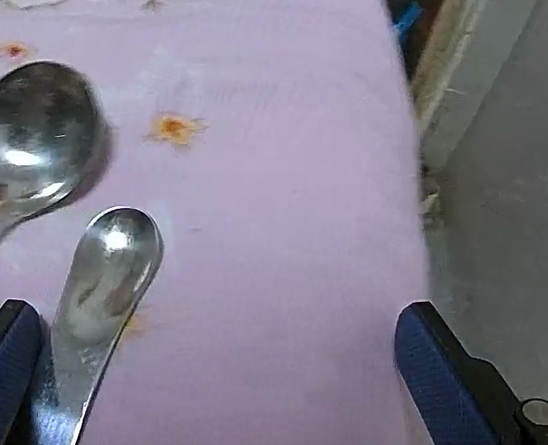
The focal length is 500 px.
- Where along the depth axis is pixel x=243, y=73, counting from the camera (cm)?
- 17.2 centimeters
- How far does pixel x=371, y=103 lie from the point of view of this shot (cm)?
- 18.0 centimeters
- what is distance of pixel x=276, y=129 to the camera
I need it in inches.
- 6.3 inches
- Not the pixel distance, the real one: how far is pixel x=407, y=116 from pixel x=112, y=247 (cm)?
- 12.4 centimeters
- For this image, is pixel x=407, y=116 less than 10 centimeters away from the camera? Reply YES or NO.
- NO
